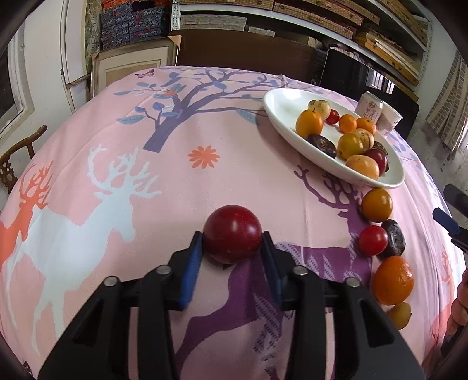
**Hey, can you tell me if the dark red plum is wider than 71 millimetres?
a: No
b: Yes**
a

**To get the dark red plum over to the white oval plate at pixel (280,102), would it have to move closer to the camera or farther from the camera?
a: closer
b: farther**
b

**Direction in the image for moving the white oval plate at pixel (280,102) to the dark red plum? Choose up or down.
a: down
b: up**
a

